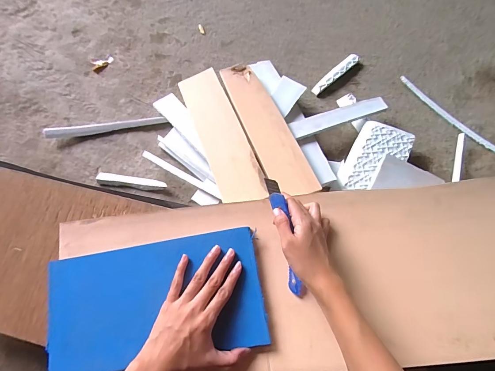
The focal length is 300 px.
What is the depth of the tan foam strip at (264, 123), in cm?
51.7
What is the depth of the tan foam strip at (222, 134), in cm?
50.9
